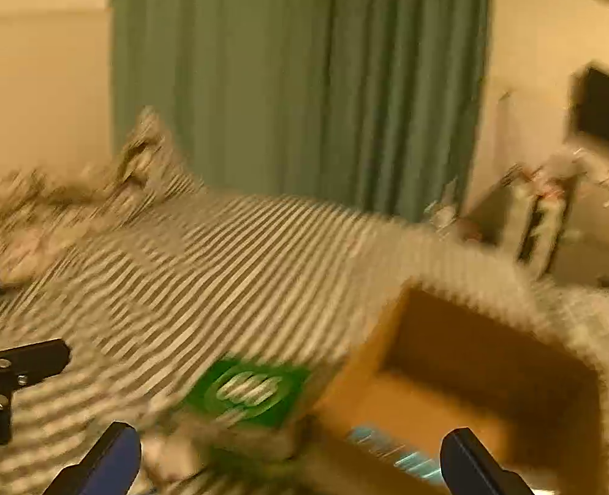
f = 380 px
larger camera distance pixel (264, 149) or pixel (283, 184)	Pixel (283, 184)
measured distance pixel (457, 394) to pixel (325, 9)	232.6 cm
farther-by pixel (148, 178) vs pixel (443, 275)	12.1 cm
